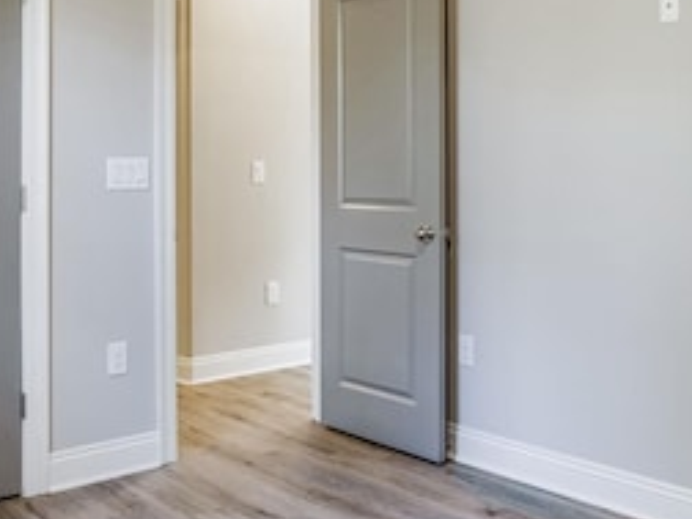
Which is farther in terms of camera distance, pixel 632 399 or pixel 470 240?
pixel 470 240

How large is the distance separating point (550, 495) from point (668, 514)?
46 centimetres

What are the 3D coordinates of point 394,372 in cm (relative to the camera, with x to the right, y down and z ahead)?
(22, 48, 381)

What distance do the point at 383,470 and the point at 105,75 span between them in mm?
1938

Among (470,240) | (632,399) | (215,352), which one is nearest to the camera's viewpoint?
(632,399)

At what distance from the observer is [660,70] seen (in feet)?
9.34

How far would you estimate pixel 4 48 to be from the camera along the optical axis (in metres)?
3.17

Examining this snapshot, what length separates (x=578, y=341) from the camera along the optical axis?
3.19 meters

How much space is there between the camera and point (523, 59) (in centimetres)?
330

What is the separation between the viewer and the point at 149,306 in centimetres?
360

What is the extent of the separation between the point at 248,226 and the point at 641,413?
9.25 feet

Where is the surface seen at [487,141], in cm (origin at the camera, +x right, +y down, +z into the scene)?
(58, -48, 346)

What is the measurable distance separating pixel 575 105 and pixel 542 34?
0.32 meters

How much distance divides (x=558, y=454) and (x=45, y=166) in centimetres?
221

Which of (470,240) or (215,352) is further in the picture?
(215,352)

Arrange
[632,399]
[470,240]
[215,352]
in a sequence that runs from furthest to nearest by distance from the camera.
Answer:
[215,352], [470,240], [632,399]

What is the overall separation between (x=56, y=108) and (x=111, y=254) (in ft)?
1.98

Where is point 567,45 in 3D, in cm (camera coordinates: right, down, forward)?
(83, -80, 314)

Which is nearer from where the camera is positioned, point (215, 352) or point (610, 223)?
point (610, 223)

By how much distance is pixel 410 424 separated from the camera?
12.3ft

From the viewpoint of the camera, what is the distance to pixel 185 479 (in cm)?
355

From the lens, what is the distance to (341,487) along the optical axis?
11.3 ft

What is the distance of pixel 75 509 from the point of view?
3.26 m
